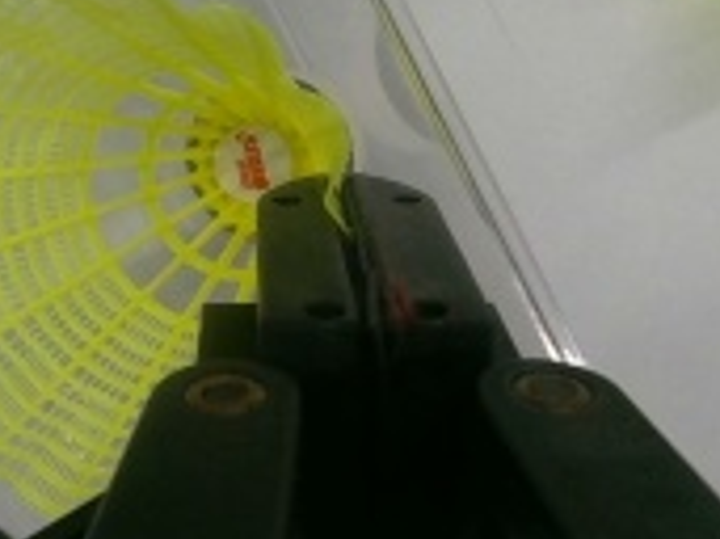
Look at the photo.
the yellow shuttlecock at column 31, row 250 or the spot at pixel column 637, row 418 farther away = yellow shuttlecock at column 31, row 250
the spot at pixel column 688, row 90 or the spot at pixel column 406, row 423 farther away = spot at pixel column 688, row 90
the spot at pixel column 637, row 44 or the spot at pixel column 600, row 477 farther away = spot at pixel column 637, row 44
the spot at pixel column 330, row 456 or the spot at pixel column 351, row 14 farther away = spot at pixel column 351, row 14
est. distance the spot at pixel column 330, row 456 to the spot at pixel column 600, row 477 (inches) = 1
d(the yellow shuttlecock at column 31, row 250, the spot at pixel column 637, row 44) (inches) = 5
